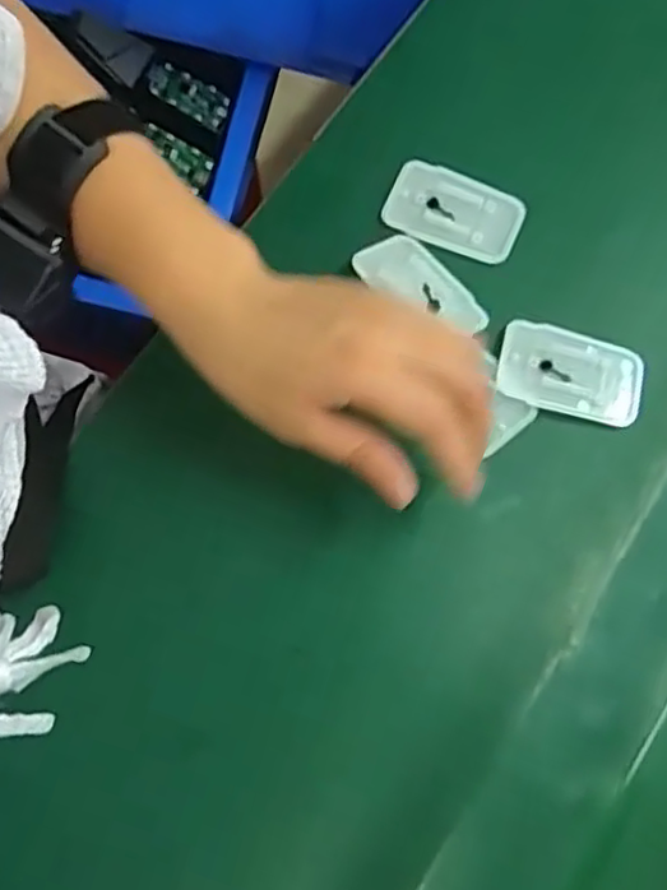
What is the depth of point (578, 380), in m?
0.39
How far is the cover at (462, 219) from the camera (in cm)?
41.7
